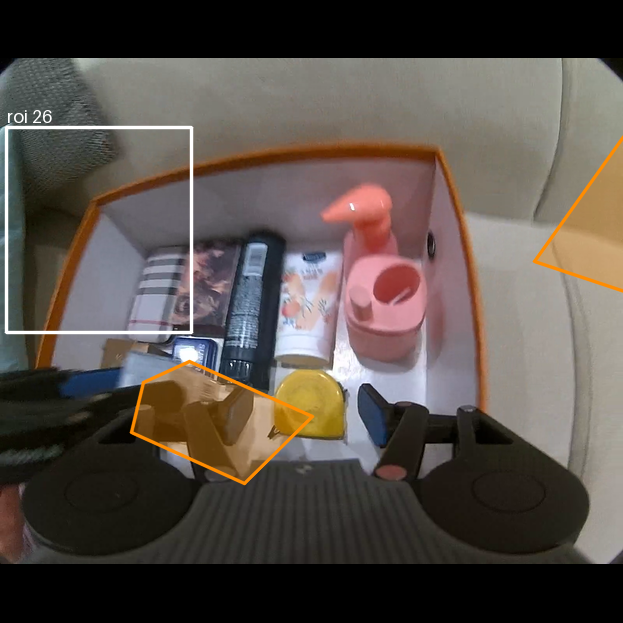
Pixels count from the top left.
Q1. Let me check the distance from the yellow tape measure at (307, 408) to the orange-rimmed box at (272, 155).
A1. 7.1 in

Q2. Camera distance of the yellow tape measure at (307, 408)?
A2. 8.0 in

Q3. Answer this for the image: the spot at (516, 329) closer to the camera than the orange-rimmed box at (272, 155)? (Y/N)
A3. N

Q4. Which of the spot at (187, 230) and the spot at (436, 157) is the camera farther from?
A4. the spot at (187, 230)

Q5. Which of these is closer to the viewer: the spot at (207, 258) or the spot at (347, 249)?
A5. the spot at (347, 249)

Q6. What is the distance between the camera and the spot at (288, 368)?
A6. 9.0 in

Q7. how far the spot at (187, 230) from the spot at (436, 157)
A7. 8.8 in

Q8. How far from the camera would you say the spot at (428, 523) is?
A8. 1.6 in

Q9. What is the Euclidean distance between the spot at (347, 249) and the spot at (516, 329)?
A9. 6.5 in

